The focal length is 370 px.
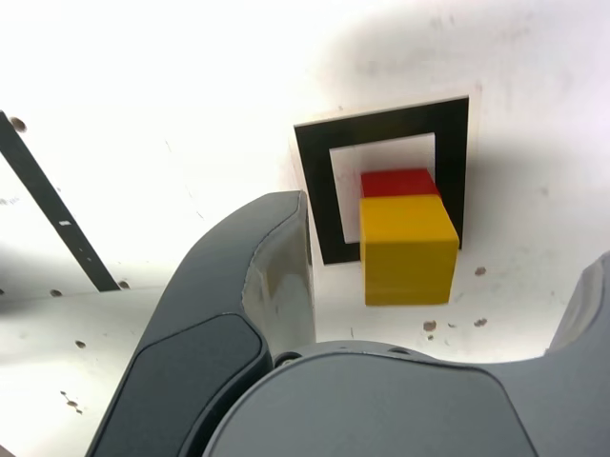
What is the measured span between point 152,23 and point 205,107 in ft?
0.158

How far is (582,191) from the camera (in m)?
0.228

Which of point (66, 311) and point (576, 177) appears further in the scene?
point (66, 311)

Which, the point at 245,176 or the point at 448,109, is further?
the point at 245,176

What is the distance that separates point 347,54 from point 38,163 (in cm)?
20.7

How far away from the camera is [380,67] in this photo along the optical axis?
195mm

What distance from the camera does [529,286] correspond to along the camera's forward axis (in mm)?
273

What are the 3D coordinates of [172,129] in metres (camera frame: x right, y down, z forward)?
(-0.078, -0.059, 0.222)

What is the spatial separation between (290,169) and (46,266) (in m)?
0.216

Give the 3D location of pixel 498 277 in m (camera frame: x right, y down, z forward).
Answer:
(0.144, 0.036, 0.271)

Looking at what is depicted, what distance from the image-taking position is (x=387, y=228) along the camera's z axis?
0.173 m

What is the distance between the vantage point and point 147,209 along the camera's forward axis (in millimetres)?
256

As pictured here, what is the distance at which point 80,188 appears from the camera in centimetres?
24.9

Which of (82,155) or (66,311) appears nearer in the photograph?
(82,155)

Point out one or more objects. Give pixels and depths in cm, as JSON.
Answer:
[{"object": "yellow cube", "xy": [408, 248], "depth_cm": 16.6}, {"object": "red cube", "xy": [397, 181], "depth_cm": 21.7}, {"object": "black strip", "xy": [52, 215], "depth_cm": 26.4}]

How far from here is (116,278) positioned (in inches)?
11.65

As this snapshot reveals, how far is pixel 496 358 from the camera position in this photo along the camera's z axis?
32.2cm

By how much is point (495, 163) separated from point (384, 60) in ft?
0.301
